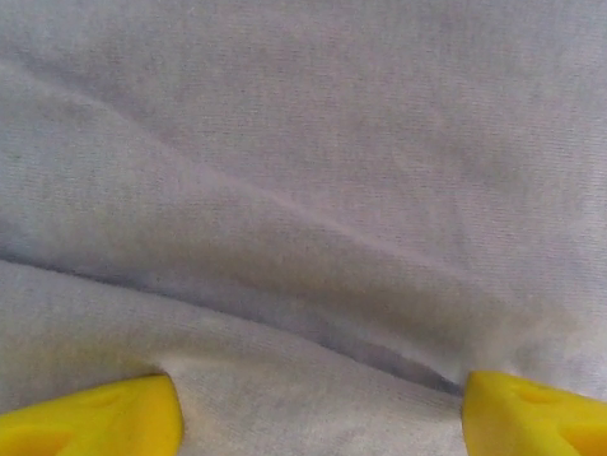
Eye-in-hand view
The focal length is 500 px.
- how far away is the point at <396, 350> from the point at <66, 338>
[millimeters] Just the number.
= 59
- Give me the range from the camera to the point at <396, 350>. [millimeters] Just the number.
= 96
- what depth is the point at <546, 219> at
[millimeters] Just the number.
= 92
- Looking at this photo, what's the depth of the point at <66, 338>, in millimeters? Just the number.
= 85
